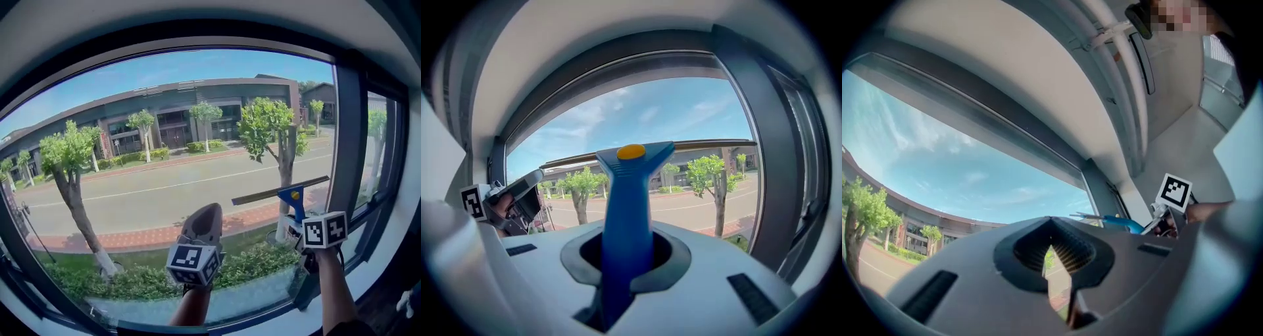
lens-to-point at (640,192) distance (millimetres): 78
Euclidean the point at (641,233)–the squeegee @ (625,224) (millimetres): 14
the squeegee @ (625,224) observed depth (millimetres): 68
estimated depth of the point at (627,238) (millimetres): 64
